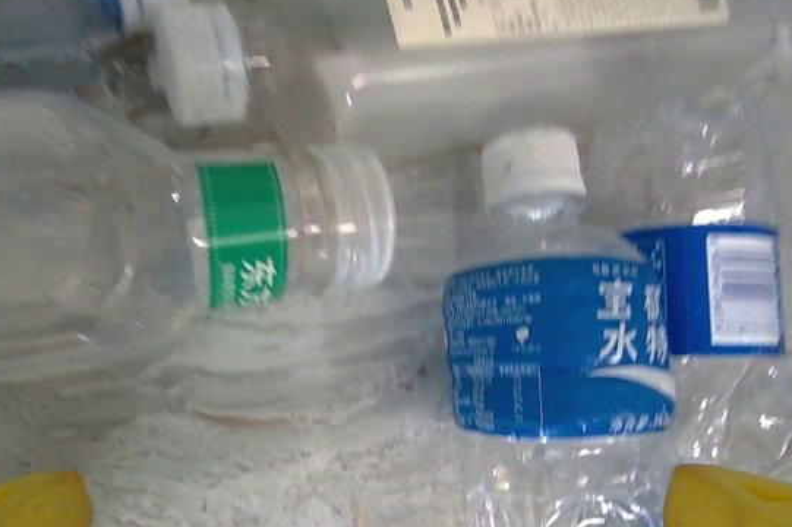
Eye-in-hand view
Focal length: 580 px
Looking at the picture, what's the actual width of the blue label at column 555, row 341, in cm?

Around 5.9 centimeters

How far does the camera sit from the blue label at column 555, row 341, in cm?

Around 14.4 centimeters

